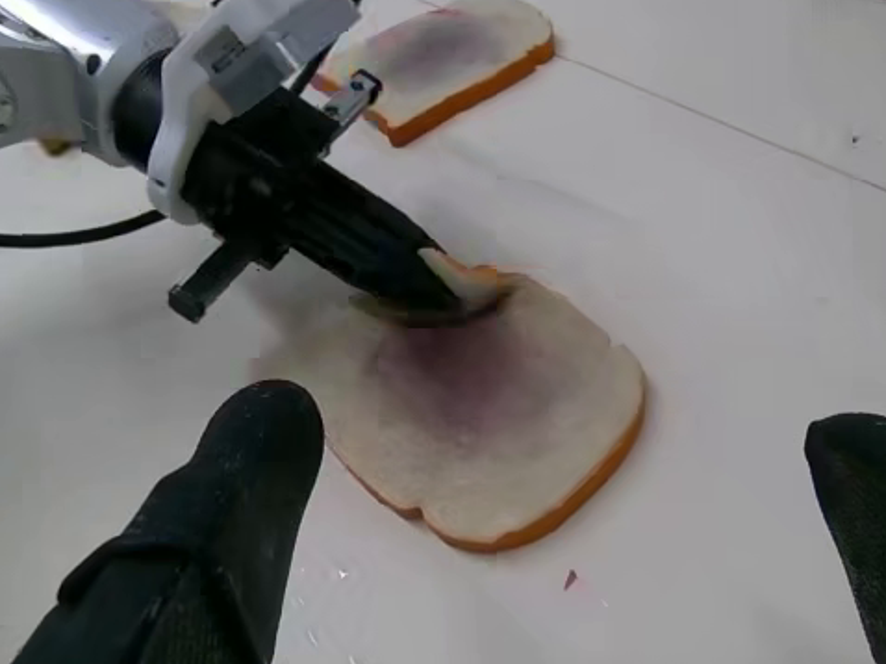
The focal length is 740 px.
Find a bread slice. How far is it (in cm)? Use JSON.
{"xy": [486, 425], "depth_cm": 25.3}
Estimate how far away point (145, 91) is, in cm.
25.2
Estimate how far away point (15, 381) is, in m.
0.33
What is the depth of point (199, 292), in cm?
25.9
